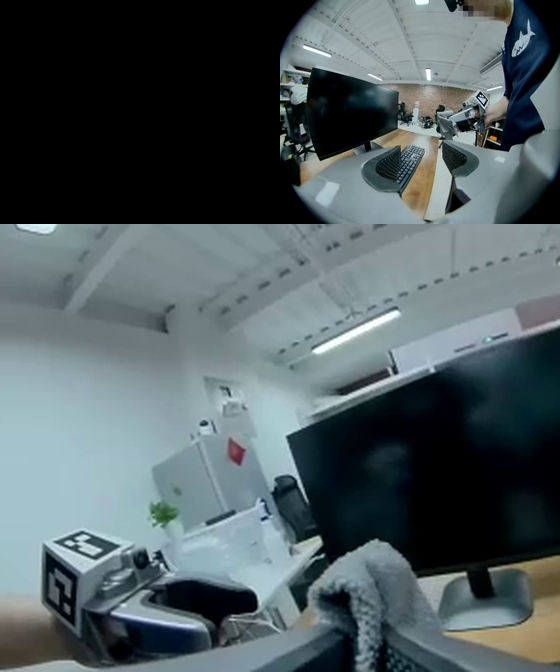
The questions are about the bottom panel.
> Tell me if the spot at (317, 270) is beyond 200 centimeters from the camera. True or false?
True.
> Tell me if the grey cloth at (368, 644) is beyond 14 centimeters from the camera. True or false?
False.
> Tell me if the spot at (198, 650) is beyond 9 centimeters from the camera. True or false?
True.
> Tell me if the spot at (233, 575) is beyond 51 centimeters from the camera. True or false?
True.
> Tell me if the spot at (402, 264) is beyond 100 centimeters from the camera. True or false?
True.
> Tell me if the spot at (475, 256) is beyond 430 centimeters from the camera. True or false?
False.
